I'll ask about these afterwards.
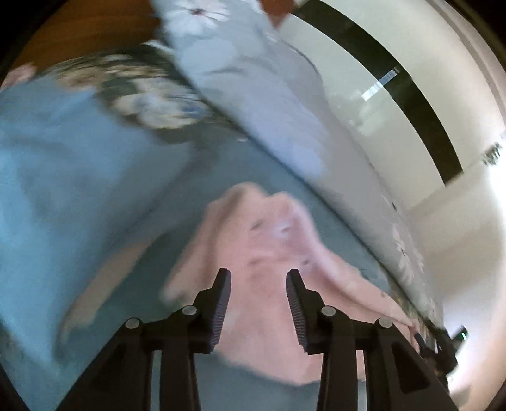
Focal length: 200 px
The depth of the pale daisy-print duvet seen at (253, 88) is 39.4cm.
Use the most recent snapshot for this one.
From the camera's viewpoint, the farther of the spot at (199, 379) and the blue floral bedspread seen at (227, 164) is the blue floral bedspread seen at (227, 164).
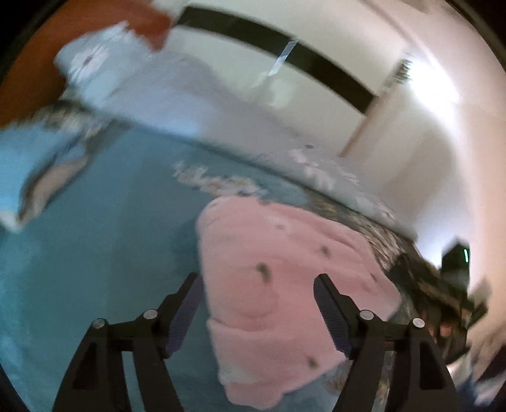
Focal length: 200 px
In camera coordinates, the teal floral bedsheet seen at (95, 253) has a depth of 16.0cm.
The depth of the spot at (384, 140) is 205.4cm.
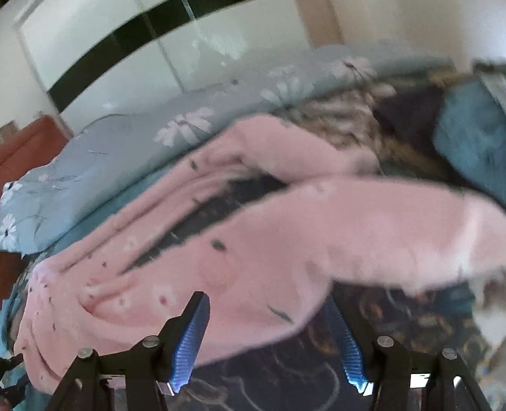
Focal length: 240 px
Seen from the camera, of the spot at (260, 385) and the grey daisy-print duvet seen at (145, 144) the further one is the grey daisy-print duvet seen at (145, 144).
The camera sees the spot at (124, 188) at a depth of 58.5cm.
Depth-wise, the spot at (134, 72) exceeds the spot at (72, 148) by 39.9cm.
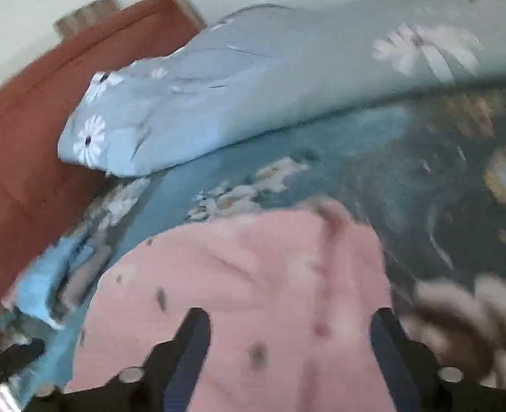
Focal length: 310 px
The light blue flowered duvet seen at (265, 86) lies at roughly 62.7cm from the camera.
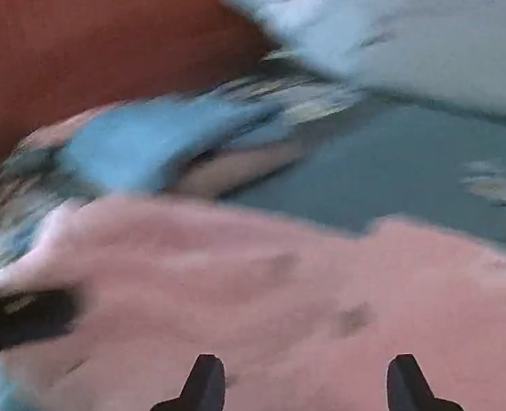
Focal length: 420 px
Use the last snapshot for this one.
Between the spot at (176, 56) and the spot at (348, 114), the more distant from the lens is the spot at (176, 56).
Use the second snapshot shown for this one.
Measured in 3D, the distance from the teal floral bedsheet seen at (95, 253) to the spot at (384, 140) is 294.6cm.
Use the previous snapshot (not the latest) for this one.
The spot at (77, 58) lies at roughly 106.9cm from the camera.
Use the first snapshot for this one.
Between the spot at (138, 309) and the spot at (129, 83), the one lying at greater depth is the spot at (129, 83).
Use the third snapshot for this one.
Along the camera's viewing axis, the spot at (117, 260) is 33.2cm out.
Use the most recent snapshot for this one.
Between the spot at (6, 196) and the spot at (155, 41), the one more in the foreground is the spot at (6, 196).
